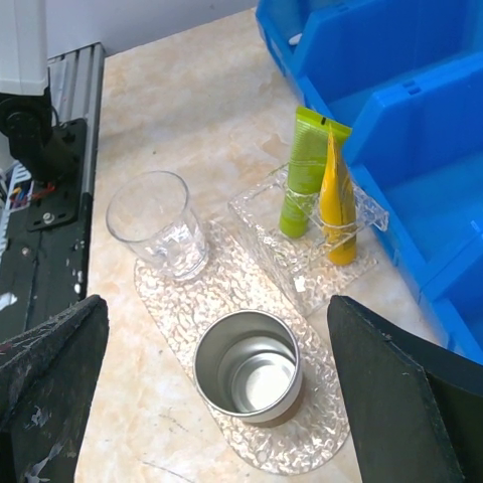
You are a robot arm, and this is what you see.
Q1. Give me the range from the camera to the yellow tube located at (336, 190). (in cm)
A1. 33.1 cm.

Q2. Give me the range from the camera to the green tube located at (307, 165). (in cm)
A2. 36.1 cm.

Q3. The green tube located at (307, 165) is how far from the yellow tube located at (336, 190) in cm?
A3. 4.3 cm.

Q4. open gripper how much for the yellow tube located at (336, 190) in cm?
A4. 2.7 cm.

